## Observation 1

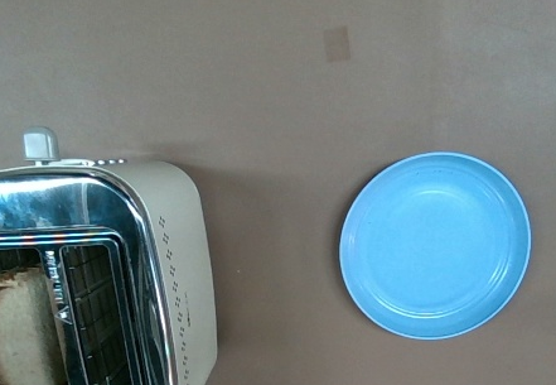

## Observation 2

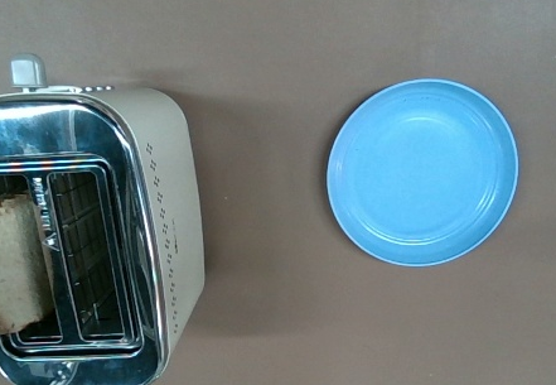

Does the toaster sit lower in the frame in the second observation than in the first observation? no
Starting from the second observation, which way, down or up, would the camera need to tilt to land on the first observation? up
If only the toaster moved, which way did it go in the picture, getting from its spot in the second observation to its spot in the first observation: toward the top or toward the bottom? toward the bottom
